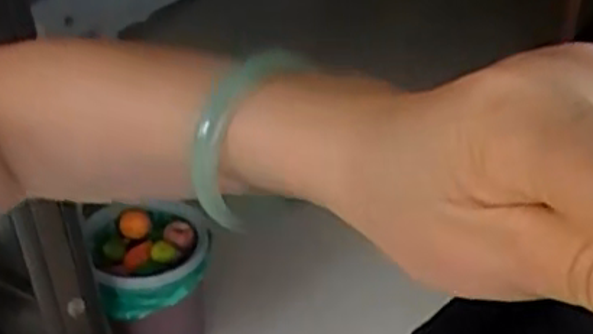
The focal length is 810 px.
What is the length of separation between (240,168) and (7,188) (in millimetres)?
137

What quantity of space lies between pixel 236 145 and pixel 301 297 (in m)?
1.368

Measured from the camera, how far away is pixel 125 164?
0.325 metres

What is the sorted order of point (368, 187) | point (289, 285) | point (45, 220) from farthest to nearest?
1. point (289, 285)
2. point (45, 220)
3. point (368, 187)

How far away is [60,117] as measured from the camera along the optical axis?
33.3 cm

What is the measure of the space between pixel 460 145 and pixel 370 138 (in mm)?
46

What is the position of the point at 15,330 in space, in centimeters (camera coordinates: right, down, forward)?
(-57.3, 33.3, 161.3)

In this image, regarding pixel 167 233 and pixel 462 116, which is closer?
pixel 462 116

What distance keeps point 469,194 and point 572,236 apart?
0.026 meters

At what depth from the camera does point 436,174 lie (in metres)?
0.201

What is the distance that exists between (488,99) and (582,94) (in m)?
0.020

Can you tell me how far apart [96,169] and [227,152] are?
86 millimetres

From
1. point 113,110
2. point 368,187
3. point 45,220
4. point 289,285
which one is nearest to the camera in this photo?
point 368,187

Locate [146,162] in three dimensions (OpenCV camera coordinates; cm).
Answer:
(-5.9, -0.2, 31.6)

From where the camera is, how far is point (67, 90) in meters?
0.324

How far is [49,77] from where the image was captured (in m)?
0.328

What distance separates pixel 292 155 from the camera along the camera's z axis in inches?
10.15

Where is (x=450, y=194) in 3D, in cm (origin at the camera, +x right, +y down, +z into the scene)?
(3.6, 0.7, 19.6)

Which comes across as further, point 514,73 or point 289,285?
point 289,285

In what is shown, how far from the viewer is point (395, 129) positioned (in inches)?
8.88

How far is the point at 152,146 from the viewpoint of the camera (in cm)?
30.7

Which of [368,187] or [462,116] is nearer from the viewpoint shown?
[462,116]

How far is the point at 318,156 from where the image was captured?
25.1 centimetres
